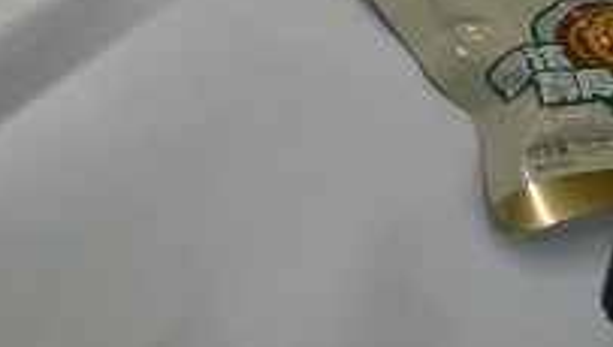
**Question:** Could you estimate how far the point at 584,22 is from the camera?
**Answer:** Its depth is about 188 millimetres.

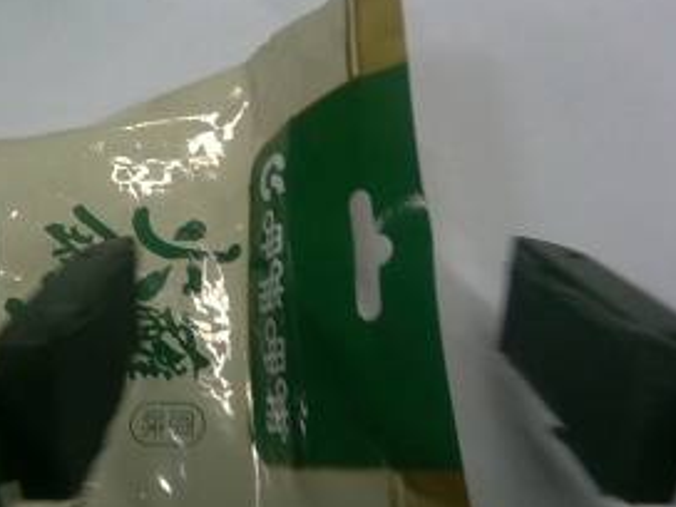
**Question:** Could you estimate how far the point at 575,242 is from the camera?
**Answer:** Its depth is about 130 millimetres.

